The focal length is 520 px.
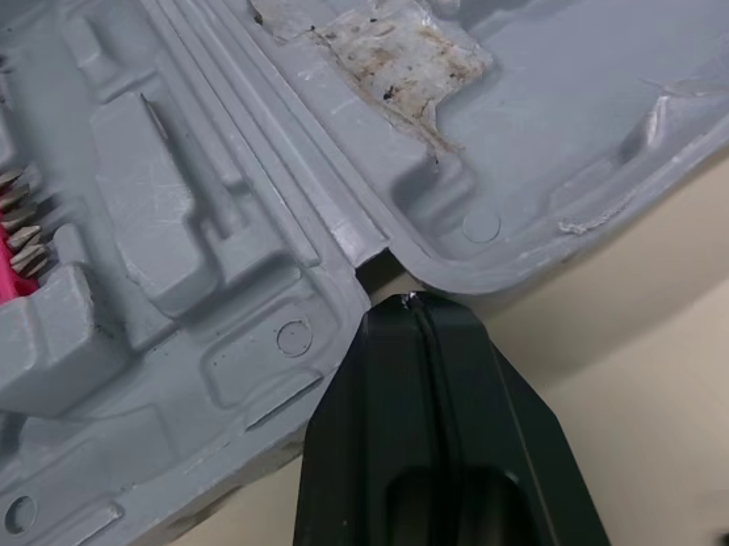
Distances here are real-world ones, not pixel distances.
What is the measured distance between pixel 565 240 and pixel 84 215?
0.121m

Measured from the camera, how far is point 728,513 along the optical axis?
0.086 m

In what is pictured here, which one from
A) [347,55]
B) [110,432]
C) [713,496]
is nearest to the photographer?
[713,496]

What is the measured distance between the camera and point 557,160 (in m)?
0.109

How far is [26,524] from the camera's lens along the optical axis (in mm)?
106

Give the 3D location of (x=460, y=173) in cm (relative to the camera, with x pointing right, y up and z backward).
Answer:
(2.1, 2.2, -11.3)

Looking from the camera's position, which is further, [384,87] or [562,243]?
[384,87]

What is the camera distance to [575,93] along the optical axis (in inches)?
4.49

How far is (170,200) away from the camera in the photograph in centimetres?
11.8

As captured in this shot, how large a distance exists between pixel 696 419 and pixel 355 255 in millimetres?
68

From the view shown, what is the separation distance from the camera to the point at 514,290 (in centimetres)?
9.1

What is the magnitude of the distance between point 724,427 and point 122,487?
0.113 m

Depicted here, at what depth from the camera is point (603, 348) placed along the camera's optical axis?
0.100 m

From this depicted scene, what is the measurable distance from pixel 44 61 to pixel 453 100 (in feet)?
0.473

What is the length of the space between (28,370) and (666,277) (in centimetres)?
13.3

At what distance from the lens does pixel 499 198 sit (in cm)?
10.9

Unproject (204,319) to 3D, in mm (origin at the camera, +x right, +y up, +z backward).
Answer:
(-35, -10, -114)

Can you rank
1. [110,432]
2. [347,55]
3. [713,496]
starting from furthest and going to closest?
[347,55] > [110,432] > [713,496]

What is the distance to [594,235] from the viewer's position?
0.089 metres

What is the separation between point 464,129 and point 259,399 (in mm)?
74

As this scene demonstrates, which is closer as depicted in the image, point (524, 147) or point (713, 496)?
point (713, 496)

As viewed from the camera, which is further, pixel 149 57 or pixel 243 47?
pixel 149 57

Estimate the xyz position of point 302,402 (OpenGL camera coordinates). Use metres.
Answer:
(-0.011, -0.022, -0.090)
